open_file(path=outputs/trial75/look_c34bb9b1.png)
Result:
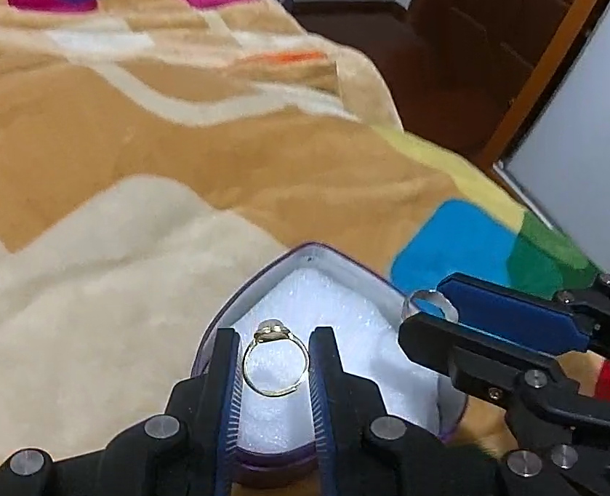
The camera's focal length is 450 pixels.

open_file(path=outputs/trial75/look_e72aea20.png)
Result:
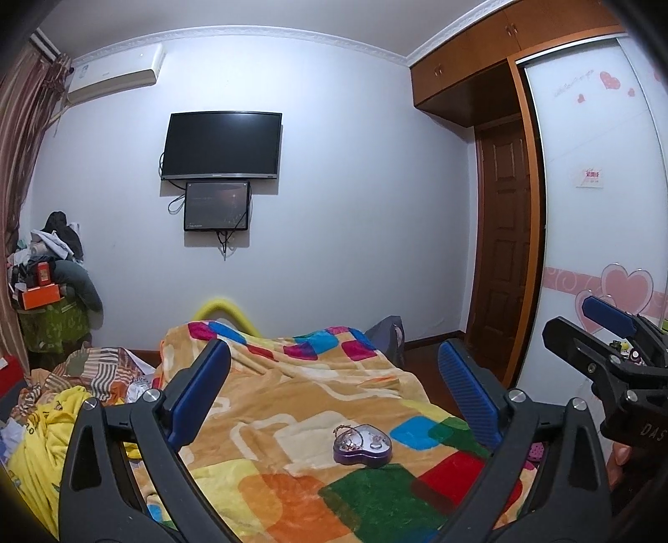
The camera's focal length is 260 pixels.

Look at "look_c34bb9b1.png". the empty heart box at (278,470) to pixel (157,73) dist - 9.7 in.
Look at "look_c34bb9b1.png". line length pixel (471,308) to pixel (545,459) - 3.5 in.
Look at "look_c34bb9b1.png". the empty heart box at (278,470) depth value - 5.2 in.
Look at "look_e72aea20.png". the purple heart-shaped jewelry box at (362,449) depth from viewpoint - 13.6 in.
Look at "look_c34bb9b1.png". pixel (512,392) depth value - 4.3 in.
